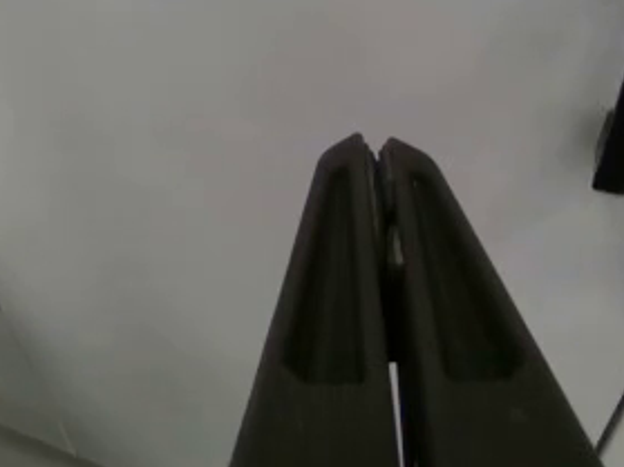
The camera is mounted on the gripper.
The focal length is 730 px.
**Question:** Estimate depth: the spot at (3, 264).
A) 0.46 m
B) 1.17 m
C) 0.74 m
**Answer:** A) 0.46 m

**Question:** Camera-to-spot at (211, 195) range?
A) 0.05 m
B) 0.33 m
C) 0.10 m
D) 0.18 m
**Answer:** B) 0.33 m

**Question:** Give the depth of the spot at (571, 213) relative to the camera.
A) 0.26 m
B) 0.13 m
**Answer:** A) 0.26 m

